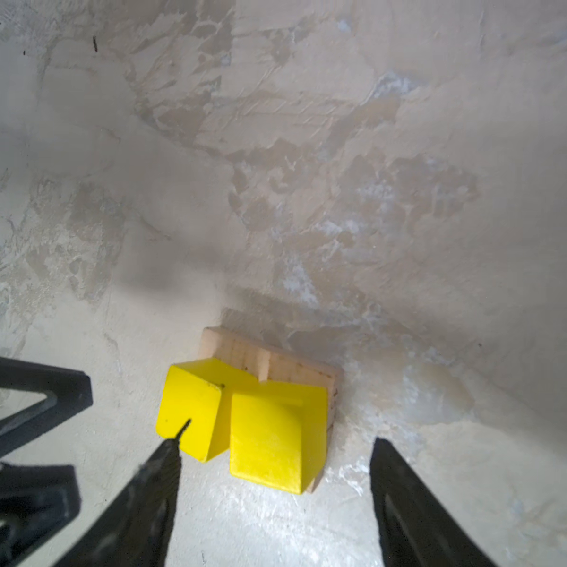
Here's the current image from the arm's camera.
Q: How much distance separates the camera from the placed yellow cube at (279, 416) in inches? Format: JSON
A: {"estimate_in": 4.7}
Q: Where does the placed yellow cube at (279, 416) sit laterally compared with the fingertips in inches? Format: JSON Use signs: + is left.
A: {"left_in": -0.1}
